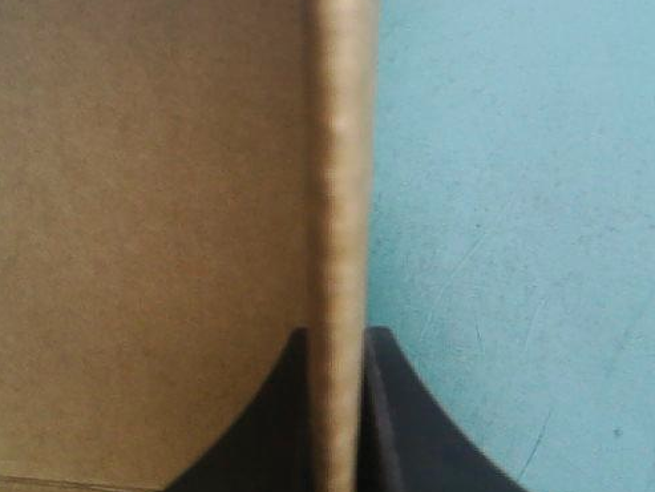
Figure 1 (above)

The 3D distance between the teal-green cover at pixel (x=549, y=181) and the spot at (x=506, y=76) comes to 6.3 cm.
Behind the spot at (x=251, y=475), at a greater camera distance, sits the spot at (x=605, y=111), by 27.3 cm.
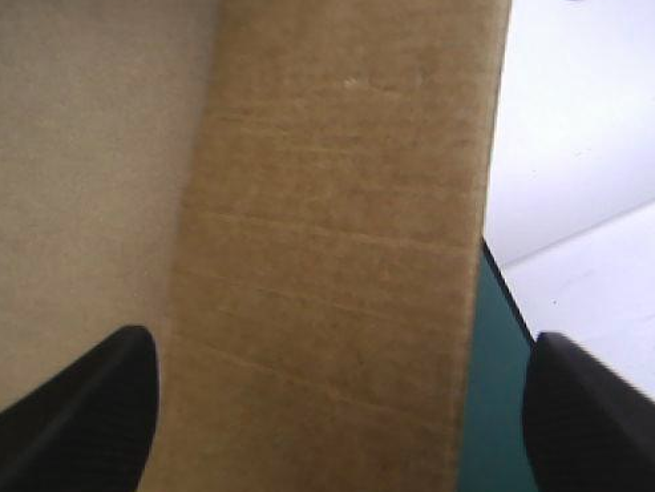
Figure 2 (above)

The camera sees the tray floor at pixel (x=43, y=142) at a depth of 25.1 cm.
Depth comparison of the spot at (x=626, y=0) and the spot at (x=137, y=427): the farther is the spot at (x=626, y=0).
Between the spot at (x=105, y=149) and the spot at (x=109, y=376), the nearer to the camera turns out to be the spot at (x=109, y=376).
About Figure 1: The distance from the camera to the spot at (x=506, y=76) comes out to 35.6 cm.
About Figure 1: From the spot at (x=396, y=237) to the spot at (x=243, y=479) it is 27.7 cm.
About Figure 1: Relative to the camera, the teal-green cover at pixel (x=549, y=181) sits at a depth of 34.4 cm.
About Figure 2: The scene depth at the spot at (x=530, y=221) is 25.0 cm.
